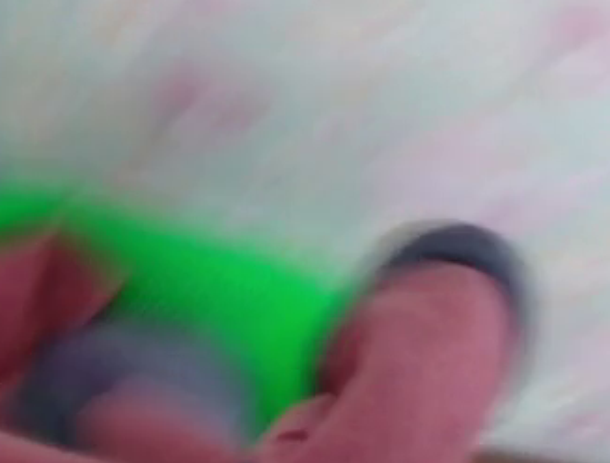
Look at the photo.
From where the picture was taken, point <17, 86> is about 38.5 centimeters away.
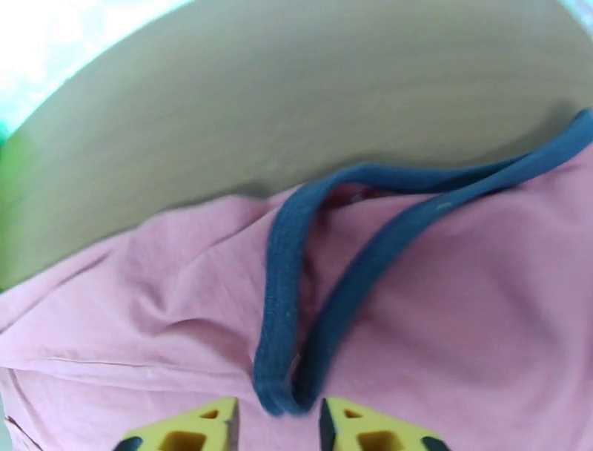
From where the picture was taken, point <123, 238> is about 19.8 centimeters away.
